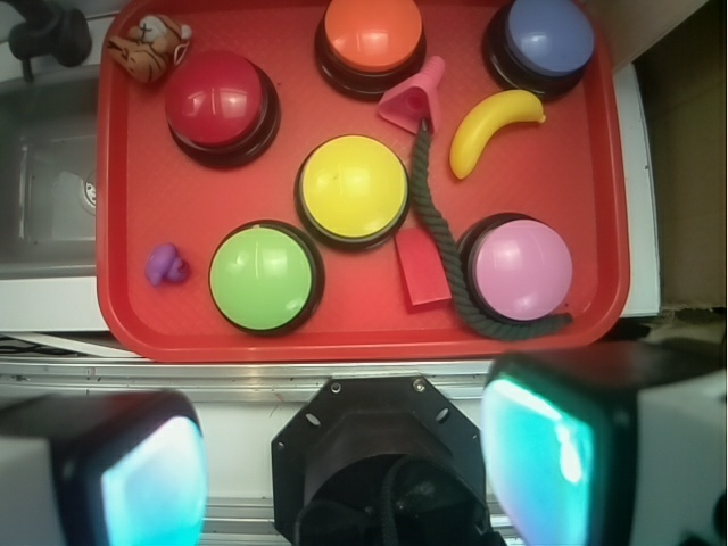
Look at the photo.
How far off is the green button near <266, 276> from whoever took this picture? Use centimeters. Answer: 25.6 centimeters.
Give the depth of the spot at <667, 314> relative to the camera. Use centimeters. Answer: Approximately 29.7 centimeters.
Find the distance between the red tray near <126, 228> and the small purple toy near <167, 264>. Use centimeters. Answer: Straight line: 5.8 centimeters.
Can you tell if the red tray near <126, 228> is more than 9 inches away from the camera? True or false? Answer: True
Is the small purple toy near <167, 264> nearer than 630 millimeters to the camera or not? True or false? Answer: True
